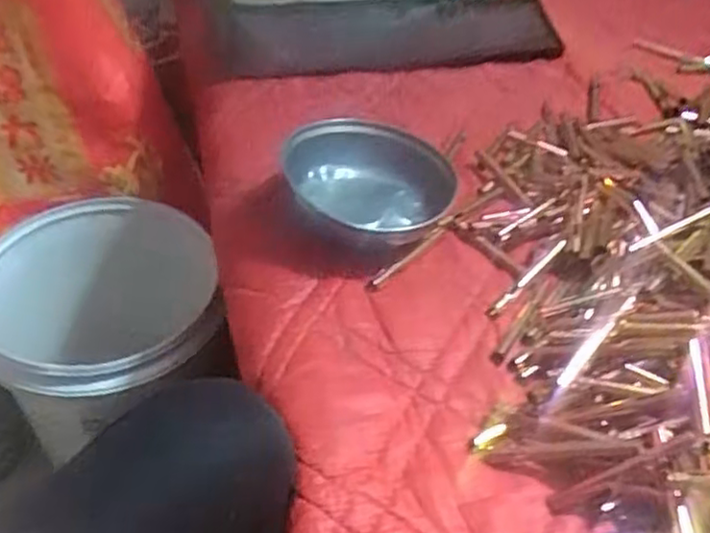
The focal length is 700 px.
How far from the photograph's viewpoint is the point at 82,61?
93.9 cm

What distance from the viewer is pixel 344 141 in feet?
1.978

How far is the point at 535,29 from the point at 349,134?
249mm

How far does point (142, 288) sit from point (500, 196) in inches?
22.87

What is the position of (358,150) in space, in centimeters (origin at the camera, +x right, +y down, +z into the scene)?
(0.3, -10.2, 61.1)

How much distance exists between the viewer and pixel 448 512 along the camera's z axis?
0.400 m

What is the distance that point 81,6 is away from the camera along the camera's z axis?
94.9 centimetres

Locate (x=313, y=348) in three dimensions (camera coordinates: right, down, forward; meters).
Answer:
(-0.028, 0.056, 0.475)

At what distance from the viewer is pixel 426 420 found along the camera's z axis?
1.461 feet

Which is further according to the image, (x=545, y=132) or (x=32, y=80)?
(x=32, y=80)

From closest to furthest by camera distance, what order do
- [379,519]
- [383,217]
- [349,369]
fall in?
[379,519] → [349,369] → [383,217]

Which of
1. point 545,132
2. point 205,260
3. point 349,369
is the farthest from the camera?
point 205,260

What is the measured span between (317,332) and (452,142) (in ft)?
0.907

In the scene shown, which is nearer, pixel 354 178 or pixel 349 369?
pixel 349 369

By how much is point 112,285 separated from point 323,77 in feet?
1.429

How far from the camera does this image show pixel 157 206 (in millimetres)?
873

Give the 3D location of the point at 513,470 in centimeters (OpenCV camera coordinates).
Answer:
(9.6, 12.3, 42.0)

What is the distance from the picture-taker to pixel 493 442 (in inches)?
17.06

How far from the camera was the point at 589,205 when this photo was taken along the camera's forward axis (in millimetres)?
574

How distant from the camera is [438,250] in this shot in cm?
55.4

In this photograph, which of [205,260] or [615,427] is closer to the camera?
[615,427]

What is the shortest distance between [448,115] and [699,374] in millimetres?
418

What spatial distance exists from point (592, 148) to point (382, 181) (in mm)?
221
